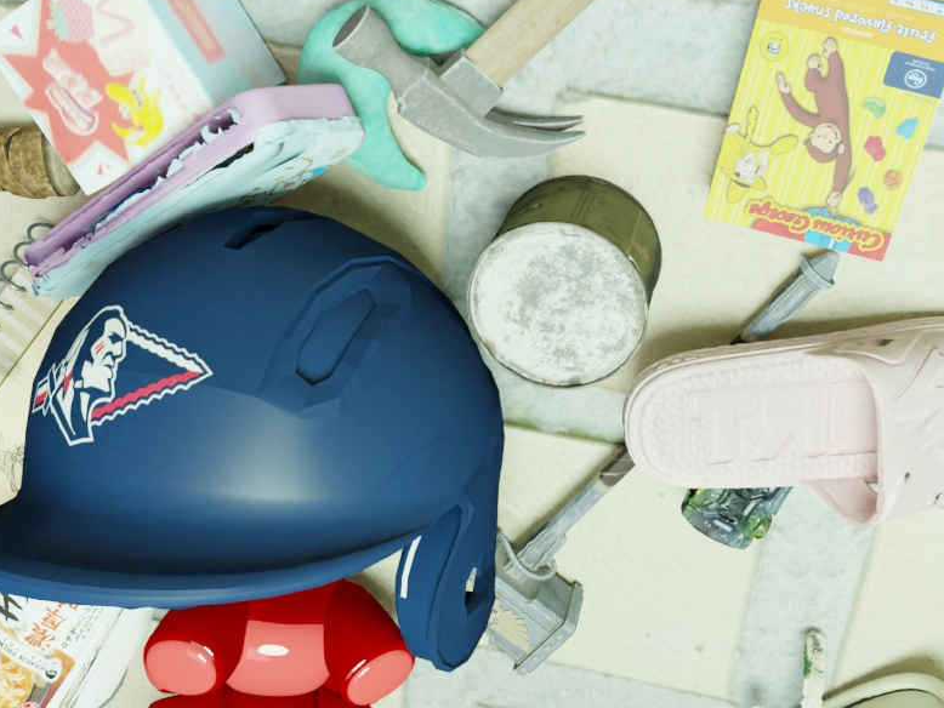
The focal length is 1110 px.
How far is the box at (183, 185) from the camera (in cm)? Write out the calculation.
Endpoints: (25, 261), (349, 101)
Physical size ~ 18.6 cm
Size in the image = sqrt((349 - 25)**2 + (261 - 101)**2) = 361 px
Depth = focal length * physical size / size in the image = 1110 * 18.6 / 361 = 57.2 cm
